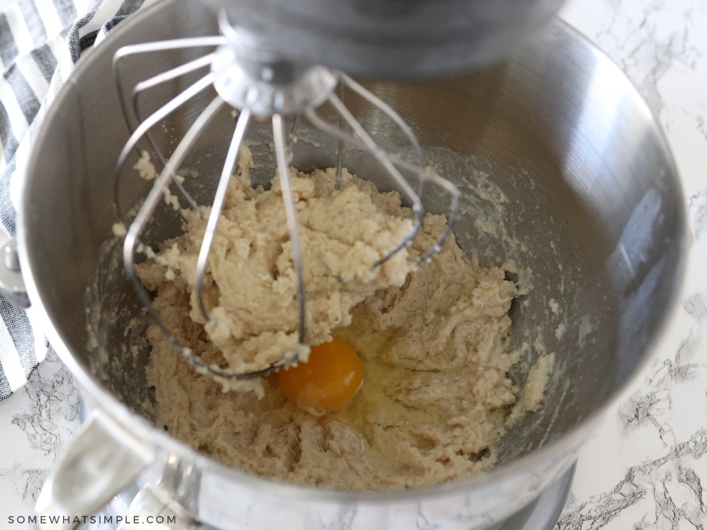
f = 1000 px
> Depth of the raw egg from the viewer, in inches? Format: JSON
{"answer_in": 16.7}
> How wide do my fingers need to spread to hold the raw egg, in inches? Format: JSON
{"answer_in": 1.4}
